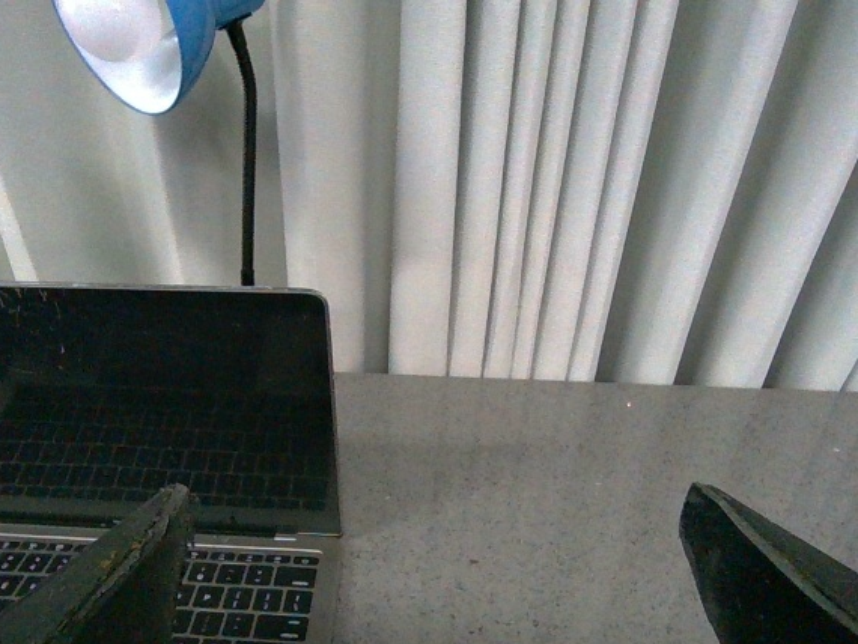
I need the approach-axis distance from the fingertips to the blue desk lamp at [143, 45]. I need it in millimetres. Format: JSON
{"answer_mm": 330}
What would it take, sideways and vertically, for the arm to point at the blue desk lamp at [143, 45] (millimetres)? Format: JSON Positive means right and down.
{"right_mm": -149, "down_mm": -59}
